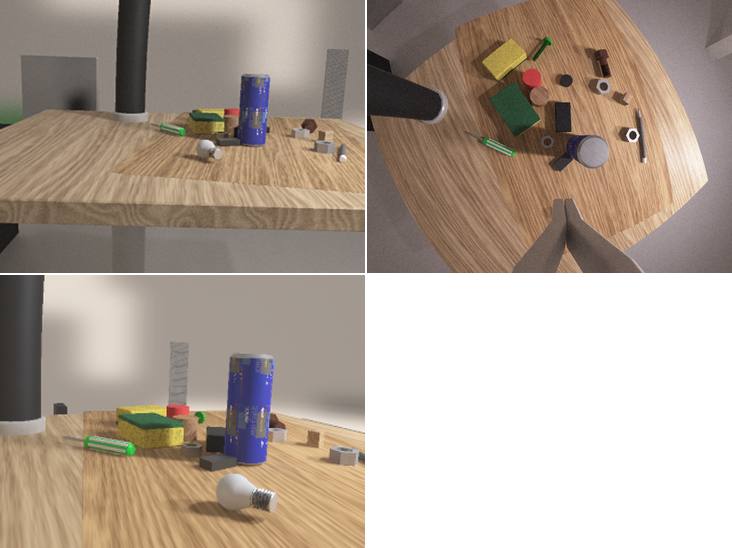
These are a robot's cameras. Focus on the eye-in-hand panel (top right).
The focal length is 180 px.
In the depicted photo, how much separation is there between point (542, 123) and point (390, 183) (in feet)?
5.764

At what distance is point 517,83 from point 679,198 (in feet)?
1.787

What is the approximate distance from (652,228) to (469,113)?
576 millimetres

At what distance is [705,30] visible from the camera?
1.350m

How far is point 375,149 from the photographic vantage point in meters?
1.219

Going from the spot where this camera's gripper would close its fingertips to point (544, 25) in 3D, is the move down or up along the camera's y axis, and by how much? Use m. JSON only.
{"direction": "up", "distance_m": 0.335}

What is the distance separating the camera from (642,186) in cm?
41.6

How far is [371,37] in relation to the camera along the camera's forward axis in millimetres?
1202

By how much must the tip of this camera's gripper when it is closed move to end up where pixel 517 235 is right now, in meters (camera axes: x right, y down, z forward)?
(-0.089, 0.194, 0.285)

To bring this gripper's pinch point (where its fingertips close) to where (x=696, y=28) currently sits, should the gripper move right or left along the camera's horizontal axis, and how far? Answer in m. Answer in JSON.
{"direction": "right", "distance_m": 1.666}

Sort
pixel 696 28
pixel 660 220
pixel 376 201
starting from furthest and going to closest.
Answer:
pixel 696 28 → pixel 376 201 → pixel 660 220

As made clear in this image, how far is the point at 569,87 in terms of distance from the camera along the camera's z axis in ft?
1.340

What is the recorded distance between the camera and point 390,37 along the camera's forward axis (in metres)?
1.218

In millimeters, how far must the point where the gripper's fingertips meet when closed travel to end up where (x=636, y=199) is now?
380

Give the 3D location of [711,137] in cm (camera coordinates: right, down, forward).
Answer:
(163.0, 0.9, 134.3)

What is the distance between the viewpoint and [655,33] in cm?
131.8

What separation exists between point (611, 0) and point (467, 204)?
688 mm

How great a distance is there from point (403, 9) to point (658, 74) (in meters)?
2.418

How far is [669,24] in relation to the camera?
1.326 m

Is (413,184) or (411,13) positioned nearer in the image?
(413,184)

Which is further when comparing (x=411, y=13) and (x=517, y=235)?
(x=411, y=13)

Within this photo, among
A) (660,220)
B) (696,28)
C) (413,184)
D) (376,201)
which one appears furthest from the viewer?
(696,28)

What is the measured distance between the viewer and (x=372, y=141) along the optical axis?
1217 millimetres

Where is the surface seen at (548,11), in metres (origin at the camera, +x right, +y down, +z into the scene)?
(-0.004, -0.330, 0.406)

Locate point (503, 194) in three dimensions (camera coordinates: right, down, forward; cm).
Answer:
(-10.7, 13.5, 40.3)

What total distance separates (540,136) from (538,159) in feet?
0.168
